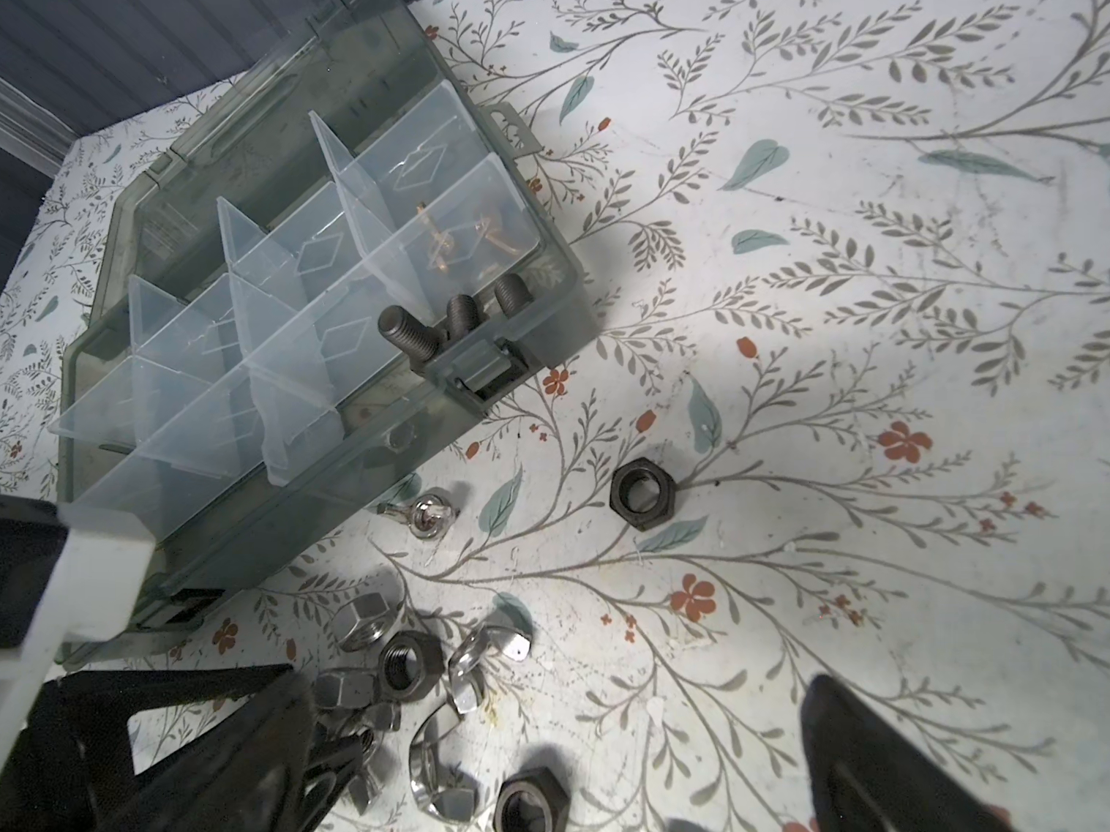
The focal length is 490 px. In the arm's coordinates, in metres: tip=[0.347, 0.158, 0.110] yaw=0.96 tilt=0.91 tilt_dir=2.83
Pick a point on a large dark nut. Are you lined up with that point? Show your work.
Large dark nut: pixel (532, 804)
Going straight down, the gripper lands at: (659, 676)
Gap right in the picture ≈ -0.050 m
Gap up in the picture ≈ -0.041 m
Picture right, in the arm's axes = (cos(yaw), sin(yaw)) = (cos(0.96), sin(0.96)) = (0.574, 0.819)
Picture up, in the arm's axes = (-sin(yaw), cos(yaw)) = (-0.819, 0.574)
Move = gap right × picture right + gap up × picture up = -0.050 × (0.574, 0.819) + (-0.041) × (-0.819, 0.574) = (0.005, -0.064) m
New position = tip + move = (0.347, 0.158) + (0.005, -0.064) = (0.352, 0.094) m
Distance to move = √(0.005² + (-0.064)²) = 0.064 m
Lined up (within 0.02 m)? 0.064 ≥ 0.02, so no
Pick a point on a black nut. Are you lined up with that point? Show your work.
Black nut: pixel (639, 475)
Going straight down, the gripper lands at: (659, 676)
Gap right in the picture ≈ -0.002 m
Gap up in the picture ≈ 0.068 m
Picture right, in the arm's axes = (cos(yaw), sin(yaw)) = (cos(0.96), sin(0.96)) = (0.574, 0.819)
Picture up, in the arm's axes = (-sin(yaw), cos(yaw)) = (-0.819, 0.574)
Move = gap right × picture right + gap up × picture up = -0.002 × (0.574, 0.819) + 0.068 × (-0.819, 0.574) = (-0.057, 0.037) m
New position = tip + move = (0.347, 0.158) + (-0.057, 0.037) = (0.290, 0.195) m
Distance to move = √((-0.057)² + 0.037²) = 0.068 m
Lined up (within 0.02 m)? 0.068 ≥ 0.02, so no
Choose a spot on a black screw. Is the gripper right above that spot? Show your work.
Black screw: pixel (405, 331)
Going straight down, the gripper lands at: (659, 676)
Gap right in the picture ≈ -0.102 m
Gap up in the picture ≈ 0.136 m
Picture right, in the arm's axes = (cos(yaw), sin(yaw)) = (cos(0.96), sin(0.96)) = (0.574, 0.819)
Picture up, in the arm's axes = (-sin(yaw), cos(yaw)) = (-0.819, 0.574)
Move = gap right × picture right + gap up × picture up = -0.102 × (0.574, 0.819) + 0.136 × (-0.819, 0.574) = (-0.170, -0.005) m
New position = tip + move = (0.347, 0.158) + (-0.170, -0.005) = (0.177, 0.153) m
Distance to move = √((-0.170)² + (-0.005)²) = 0.170 m
Lined up (within 0.02 m)? 0.170 ≥ 0.02, so no
